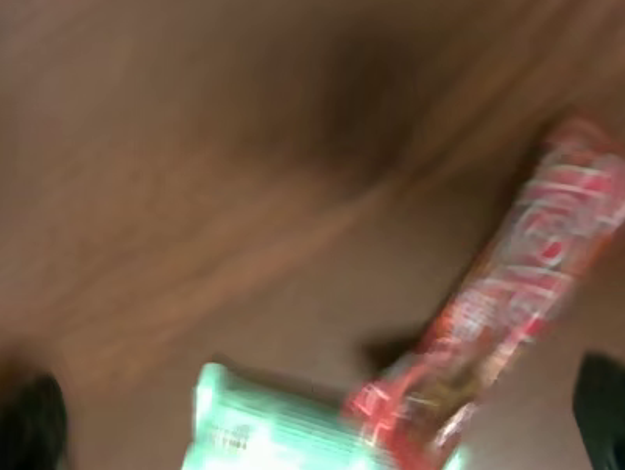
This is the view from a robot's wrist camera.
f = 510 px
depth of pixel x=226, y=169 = 29 centimeters
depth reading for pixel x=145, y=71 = 31 centimeters
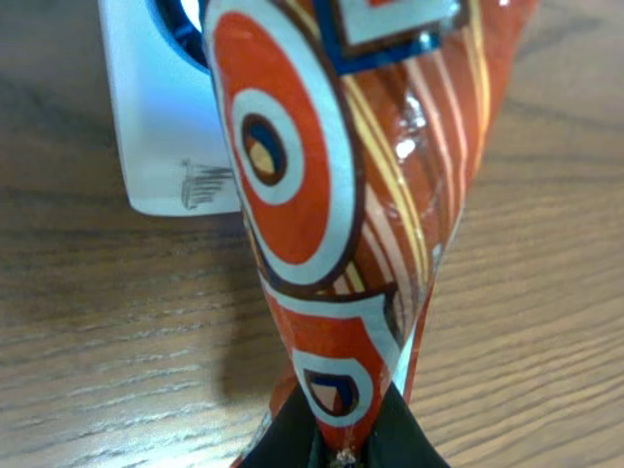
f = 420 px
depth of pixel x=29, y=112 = 13 centimeters
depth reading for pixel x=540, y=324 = 20 centimeters
